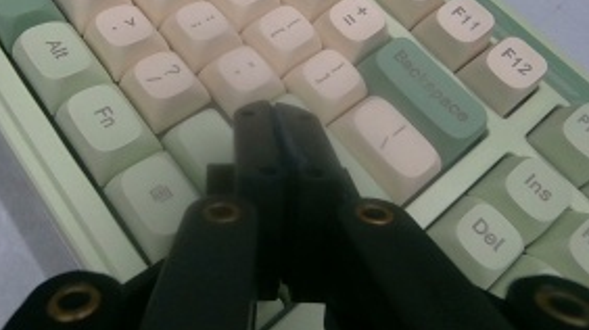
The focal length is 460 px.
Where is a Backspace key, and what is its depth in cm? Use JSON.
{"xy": [422, 92], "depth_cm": 12.1}
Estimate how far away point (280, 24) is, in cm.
12.9
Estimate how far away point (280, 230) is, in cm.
7.8
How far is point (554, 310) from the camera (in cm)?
5.8
